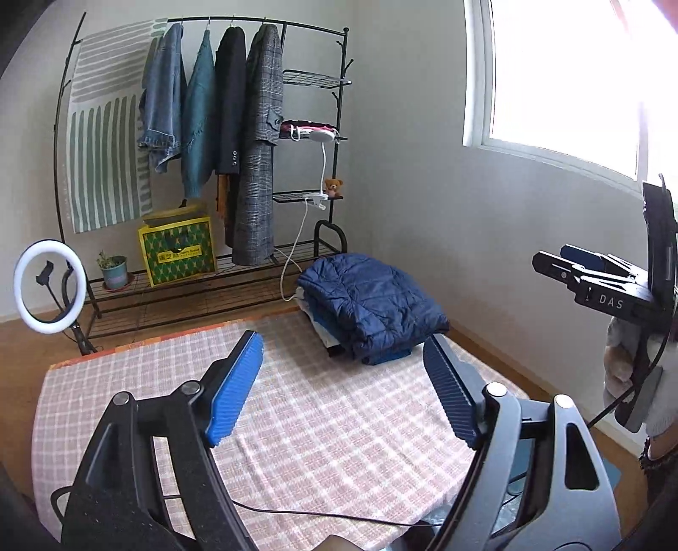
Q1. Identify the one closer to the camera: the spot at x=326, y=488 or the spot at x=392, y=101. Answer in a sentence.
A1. I'd say the spot at x=326, y=488.

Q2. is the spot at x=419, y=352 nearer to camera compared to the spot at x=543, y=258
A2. No

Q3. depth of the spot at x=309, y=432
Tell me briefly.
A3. Looks like 40.2 centimetres.

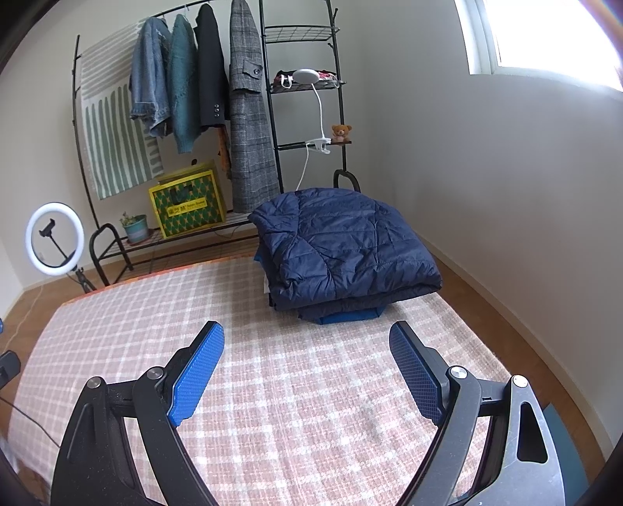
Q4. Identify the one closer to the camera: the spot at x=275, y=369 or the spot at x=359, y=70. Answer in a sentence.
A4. I'd say the spot at x=275, y=369.

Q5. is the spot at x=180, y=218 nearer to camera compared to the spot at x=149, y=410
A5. No

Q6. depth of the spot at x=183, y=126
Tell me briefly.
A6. Looks like 68.3 centimetres.

